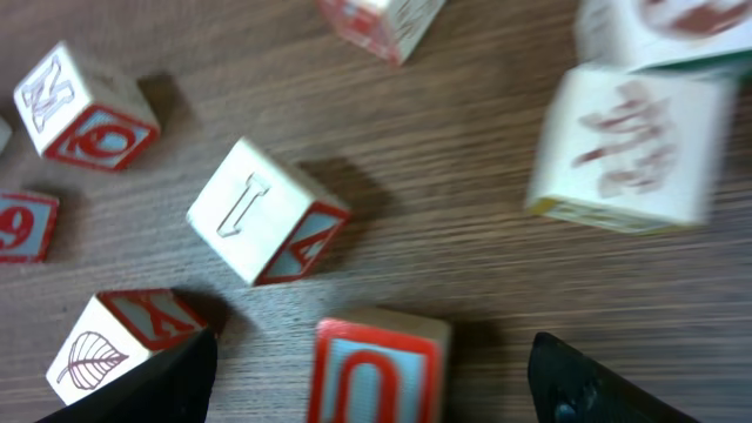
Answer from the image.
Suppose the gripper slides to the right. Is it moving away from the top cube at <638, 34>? no
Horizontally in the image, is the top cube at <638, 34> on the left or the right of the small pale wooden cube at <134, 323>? right
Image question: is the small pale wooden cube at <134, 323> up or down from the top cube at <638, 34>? down
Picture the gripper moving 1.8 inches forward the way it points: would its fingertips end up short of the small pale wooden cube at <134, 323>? no
